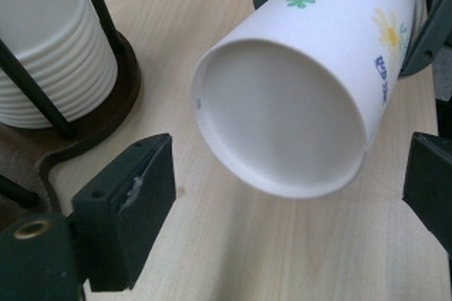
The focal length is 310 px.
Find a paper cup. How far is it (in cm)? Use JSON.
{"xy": [294, 78], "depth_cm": 7.7}
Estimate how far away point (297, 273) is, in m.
0.156
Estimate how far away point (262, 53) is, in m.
0.077
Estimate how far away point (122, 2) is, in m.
0.236
